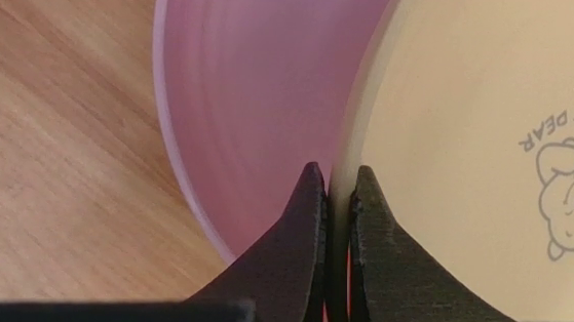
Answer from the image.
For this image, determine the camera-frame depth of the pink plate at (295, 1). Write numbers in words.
two hundred twenty-two millimetres
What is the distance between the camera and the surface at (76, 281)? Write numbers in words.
two hundred fifteen millimetres
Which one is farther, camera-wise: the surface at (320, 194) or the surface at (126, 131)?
the surface at (126, 131)
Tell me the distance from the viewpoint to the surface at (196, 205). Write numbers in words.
two hundred sixteen millimetres
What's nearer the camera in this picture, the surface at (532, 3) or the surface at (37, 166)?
the surface at (532, 3)
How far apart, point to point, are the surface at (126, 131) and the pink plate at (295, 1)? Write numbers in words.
sixty-nine millimetres
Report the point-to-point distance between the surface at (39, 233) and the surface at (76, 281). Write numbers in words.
nineteen millimetres
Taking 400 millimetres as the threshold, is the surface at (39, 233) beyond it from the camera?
no
